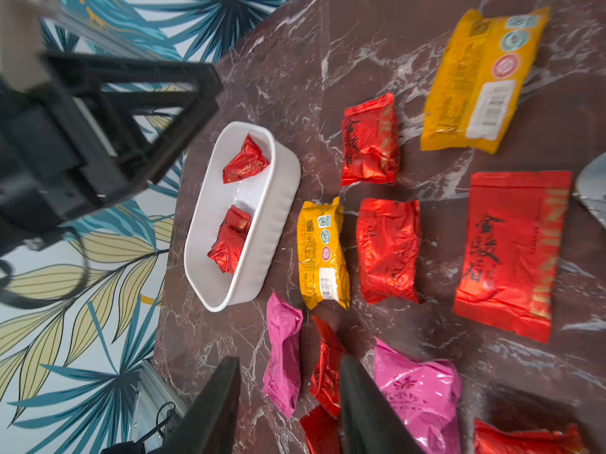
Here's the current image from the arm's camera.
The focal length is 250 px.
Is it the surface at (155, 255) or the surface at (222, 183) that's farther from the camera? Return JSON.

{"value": "surface at (155, 255)"}

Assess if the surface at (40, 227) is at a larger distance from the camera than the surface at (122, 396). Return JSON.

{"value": false}

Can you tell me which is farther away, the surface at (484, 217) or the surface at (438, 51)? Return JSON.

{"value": "surface at (438, 51)"}

